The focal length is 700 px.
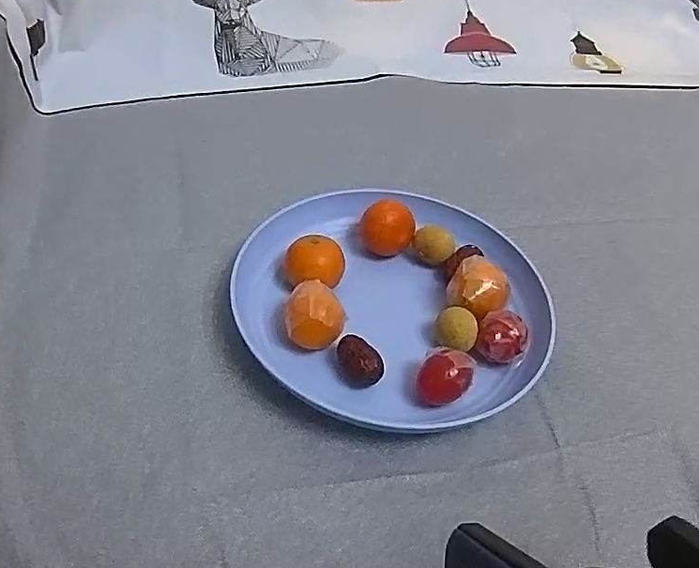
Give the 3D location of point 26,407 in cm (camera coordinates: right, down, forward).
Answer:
(-18.0, 6.8, 35.7)

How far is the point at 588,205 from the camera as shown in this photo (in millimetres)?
542

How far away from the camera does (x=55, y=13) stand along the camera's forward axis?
0.604 m

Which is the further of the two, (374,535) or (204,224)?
(204,224)

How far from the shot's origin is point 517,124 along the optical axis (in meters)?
0.613

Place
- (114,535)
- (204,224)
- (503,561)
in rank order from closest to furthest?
(503,561) < (114,535) < (204,224)

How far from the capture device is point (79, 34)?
621 mm

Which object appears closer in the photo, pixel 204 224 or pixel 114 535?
pixel 114 535

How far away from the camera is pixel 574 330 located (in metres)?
0.443

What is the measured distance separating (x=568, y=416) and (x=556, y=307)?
88 millimetres

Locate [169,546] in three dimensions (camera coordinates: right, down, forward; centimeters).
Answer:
(-8.5, 12.8, 31.4)

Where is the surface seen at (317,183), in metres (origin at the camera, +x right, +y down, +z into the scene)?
(-0.023, -0.076, 0.525)

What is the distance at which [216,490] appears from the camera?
1.112 feet

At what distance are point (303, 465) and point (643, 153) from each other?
0.450 m

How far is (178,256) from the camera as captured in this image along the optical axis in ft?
1.498

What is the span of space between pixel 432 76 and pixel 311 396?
0.412 m

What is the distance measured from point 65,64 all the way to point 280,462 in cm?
46.4

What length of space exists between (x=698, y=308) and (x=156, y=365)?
0.382 metres

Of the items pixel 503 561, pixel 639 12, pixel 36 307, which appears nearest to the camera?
pixel 503 561

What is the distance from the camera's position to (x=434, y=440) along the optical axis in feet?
1.224

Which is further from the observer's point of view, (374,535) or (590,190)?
(590,190)

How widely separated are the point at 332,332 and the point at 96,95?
1.180 ft

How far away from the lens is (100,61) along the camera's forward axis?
2.038 ft
